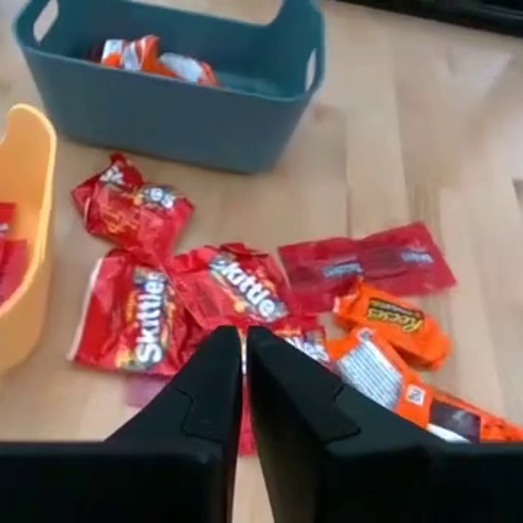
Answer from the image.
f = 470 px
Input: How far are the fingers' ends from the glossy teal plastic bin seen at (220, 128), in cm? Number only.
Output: 23.0
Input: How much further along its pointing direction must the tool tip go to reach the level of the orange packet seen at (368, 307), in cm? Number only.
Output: 16.1
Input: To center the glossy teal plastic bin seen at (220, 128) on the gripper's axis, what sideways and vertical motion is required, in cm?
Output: left: 0.2, up: 3.5
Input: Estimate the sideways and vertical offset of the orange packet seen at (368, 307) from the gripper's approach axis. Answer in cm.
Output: right: 8.7, down: 6.4
